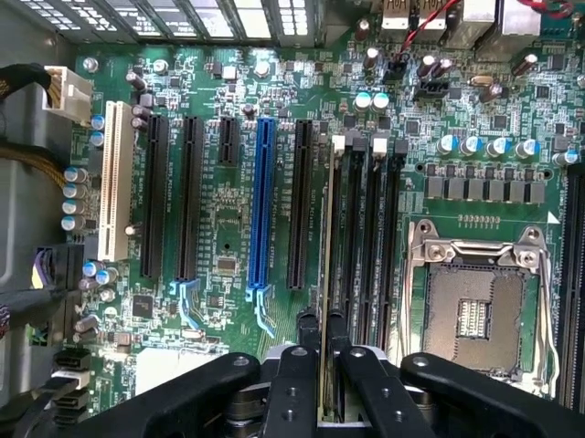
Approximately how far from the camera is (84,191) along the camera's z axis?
20.4cm

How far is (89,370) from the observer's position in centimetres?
20.7

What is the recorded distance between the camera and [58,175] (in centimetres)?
20.0

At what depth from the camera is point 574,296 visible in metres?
0.184

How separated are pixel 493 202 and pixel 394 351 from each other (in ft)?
0.312

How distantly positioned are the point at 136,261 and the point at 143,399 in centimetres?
13.5

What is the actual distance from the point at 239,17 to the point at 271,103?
4.4cm

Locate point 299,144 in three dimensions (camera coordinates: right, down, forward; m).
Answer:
(0.004, -0.041, 0.188)

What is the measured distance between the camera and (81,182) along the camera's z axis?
20.3cm

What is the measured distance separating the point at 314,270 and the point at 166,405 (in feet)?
0.408

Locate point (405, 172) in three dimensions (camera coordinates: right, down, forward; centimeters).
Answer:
(6.1, -2.8, 19.3)

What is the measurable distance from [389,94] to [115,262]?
180 mm

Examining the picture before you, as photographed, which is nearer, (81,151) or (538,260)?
(538,260)

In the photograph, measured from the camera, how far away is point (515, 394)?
0.280 ft

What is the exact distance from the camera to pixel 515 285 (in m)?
0.188

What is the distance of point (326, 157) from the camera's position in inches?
7.71

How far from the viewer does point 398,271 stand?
193 millimetres

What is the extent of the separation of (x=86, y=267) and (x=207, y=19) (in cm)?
14.7

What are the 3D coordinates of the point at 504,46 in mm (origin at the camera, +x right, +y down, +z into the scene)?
(104, -87, 175)
